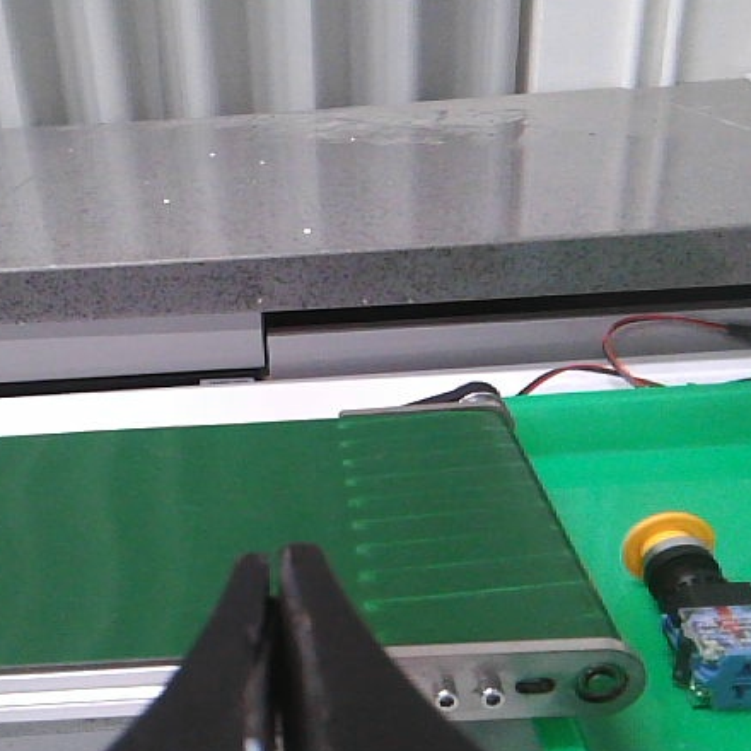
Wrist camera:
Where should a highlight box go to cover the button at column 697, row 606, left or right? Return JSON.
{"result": "right"}
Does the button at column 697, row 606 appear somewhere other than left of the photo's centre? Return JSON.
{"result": "yes"}
